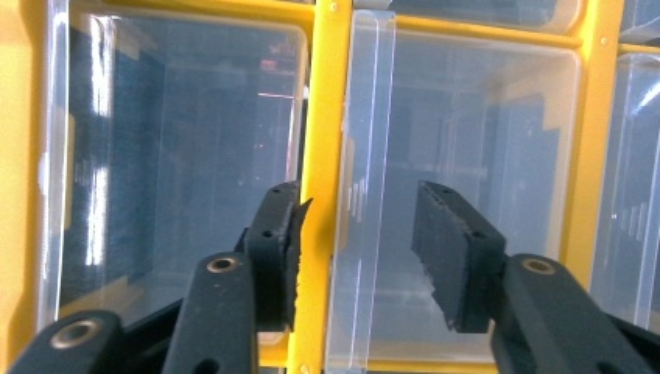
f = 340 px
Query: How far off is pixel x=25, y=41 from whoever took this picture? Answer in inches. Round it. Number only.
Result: 4
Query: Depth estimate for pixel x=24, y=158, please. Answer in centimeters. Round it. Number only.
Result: 10
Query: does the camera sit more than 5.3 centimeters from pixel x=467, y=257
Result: Yes.
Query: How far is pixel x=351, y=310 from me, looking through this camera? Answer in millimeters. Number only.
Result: 110
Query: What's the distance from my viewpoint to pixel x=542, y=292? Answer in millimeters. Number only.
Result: 62
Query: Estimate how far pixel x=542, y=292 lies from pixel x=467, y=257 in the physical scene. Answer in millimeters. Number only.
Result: 16
